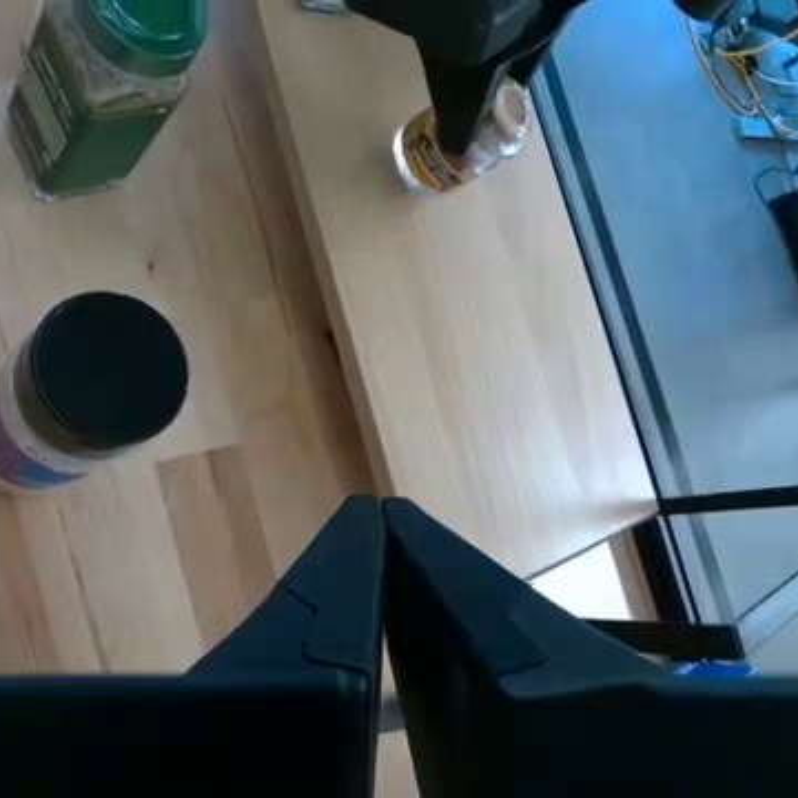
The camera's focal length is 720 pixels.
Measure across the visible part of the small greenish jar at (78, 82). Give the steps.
Real size ≈ 5.4 cm
Edges: (28, 64), (167, 116)
Size in the image = sqrt((167 - 28)^2 + (116 - 64)^2) = 148 px
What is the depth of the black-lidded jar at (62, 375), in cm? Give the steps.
Real size ≈ 3.9 cm
Edges: (37, 329), (108, 457)
Size in the image = sqrt((108 - 37)^2 + (457 - 329)^2) = 146 px
Depth = focal length * real size / size in the image = 720 * 3.9 / 146 = 19.2 cm
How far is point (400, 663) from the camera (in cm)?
9.0
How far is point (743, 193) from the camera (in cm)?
261.5
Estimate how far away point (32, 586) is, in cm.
27.6
